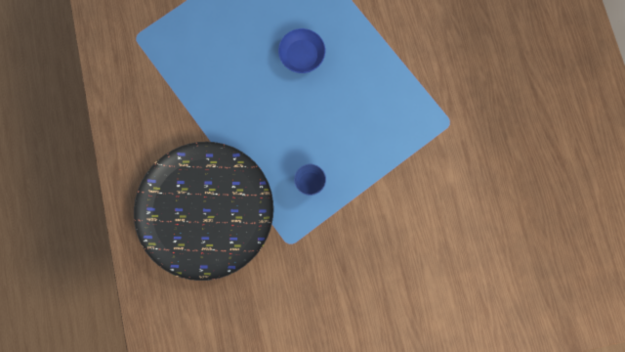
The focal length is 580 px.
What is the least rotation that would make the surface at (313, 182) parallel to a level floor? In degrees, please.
1
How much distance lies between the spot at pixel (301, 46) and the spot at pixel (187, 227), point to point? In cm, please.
40.4
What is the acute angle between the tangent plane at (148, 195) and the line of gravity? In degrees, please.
63
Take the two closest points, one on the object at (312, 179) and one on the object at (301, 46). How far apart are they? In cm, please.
17.9
